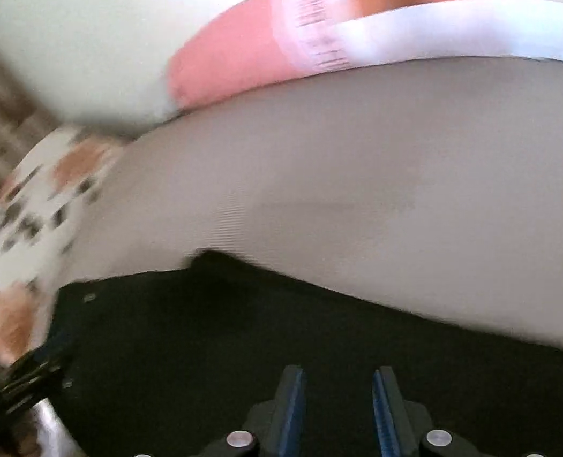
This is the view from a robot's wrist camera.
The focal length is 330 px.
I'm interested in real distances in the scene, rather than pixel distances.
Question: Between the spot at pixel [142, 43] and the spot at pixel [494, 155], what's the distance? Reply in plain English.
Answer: The distance is about 700 mm.

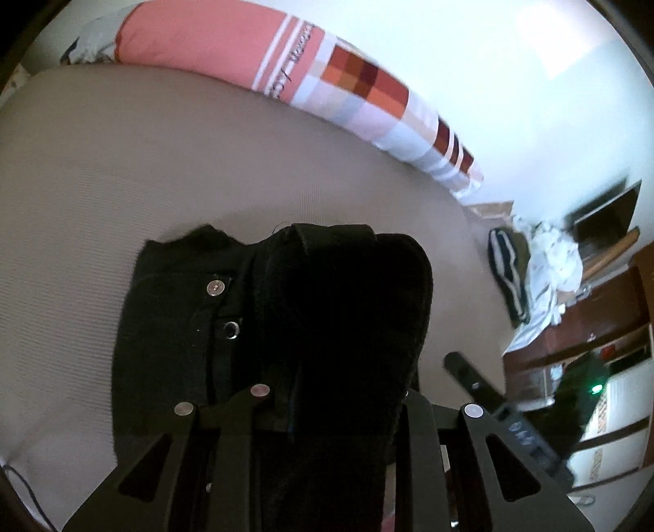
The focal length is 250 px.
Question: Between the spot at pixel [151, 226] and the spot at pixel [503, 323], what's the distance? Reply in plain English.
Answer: The distance is about 844 mm.

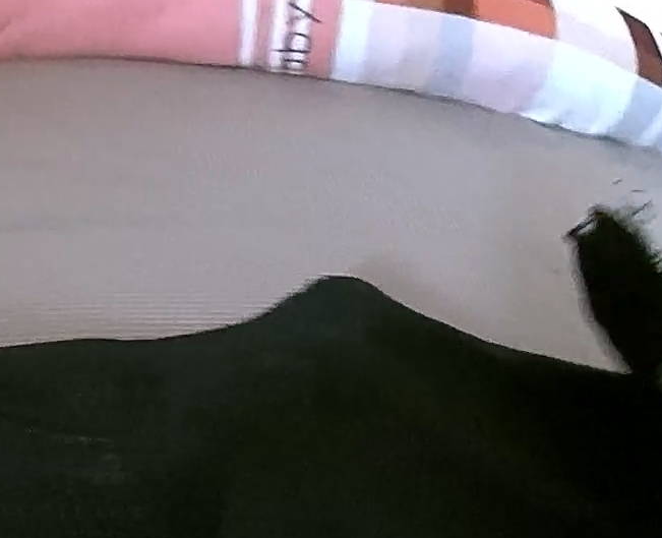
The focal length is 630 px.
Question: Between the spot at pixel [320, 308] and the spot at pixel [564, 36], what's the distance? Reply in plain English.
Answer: The distance is about 417 mm.

